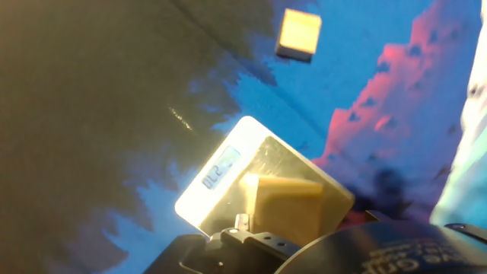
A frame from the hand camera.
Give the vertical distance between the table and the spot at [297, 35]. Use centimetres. 3.0 cm.
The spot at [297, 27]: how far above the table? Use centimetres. 3.0 cm.
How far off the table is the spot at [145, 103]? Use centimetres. 0.0 cm.
